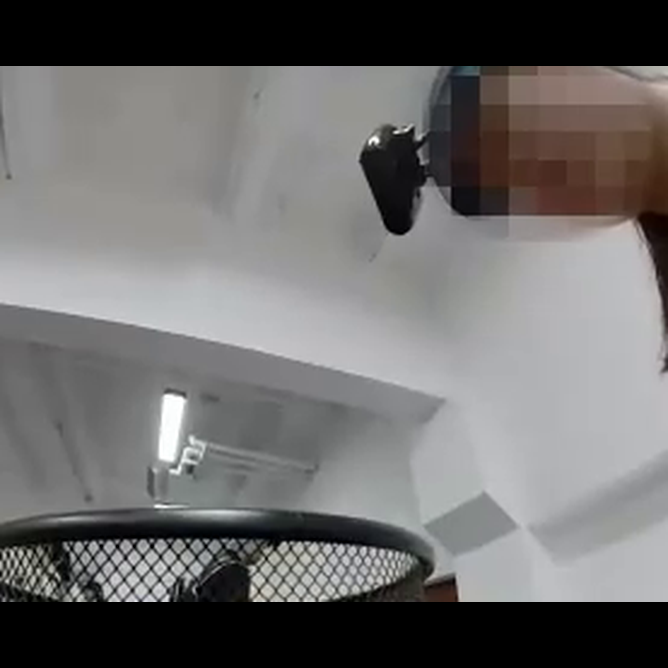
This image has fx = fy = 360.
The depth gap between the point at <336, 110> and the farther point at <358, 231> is 0.50 m.
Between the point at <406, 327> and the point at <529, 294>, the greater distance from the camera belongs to the point at <406, 327>.
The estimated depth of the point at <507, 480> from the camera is 1.48 m.
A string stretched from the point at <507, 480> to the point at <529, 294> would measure 0.83 m.
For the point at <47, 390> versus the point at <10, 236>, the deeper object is the point at <47, 390>.
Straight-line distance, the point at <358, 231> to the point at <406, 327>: 0.76 m.
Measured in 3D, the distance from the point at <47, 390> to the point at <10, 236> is 2.55 m.
